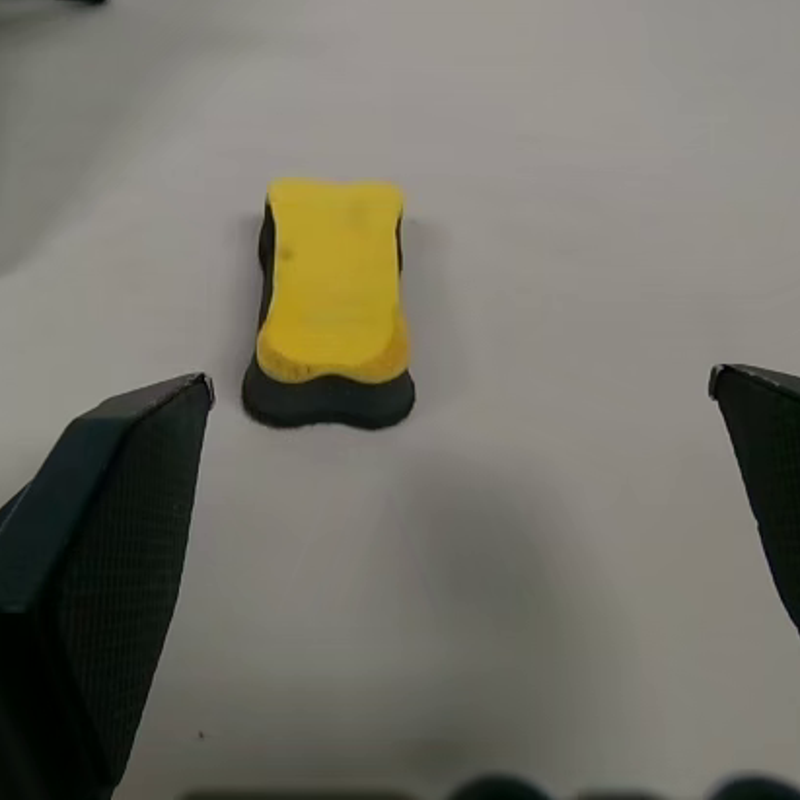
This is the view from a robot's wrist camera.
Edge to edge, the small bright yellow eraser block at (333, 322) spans 28 millimetres.
